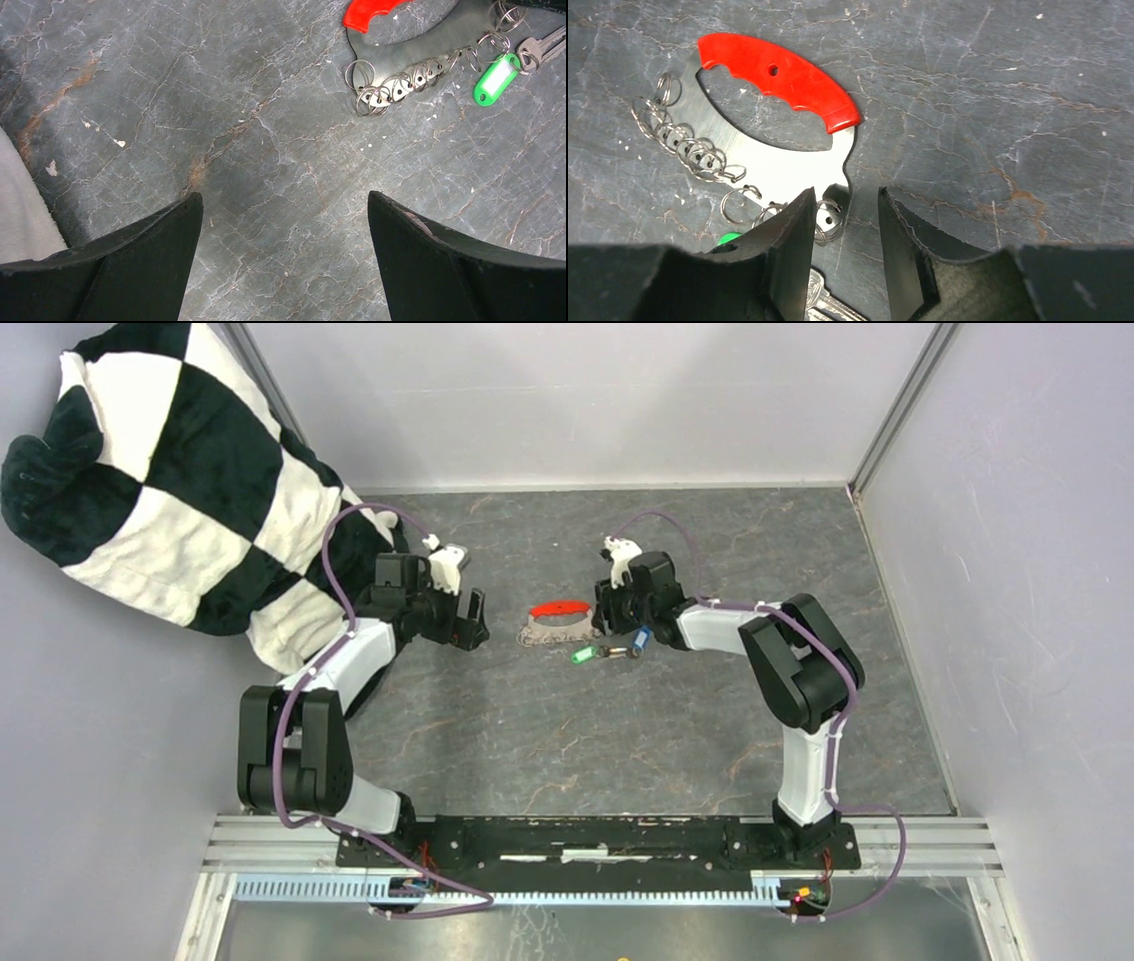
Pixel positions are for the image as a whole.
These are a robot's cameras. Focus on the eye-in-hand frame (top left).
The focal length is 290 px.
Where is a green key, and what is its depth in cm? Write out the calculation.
Location: (496, 79)
Endpoints: (476, 103), (516, 54)
Size in the image = sqrt((516 - 476)**2 + (103 - 54)**2) = 63 px
Actual size ~ 5.1 cm
Distance from the camera = focal length * actual size / size in the image = 290 * 5.1 / 63 = 23.5 cm
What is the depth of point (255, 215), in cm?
22.0
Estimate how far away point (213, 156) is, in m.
0.211
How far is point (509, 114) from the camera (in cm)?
24.6
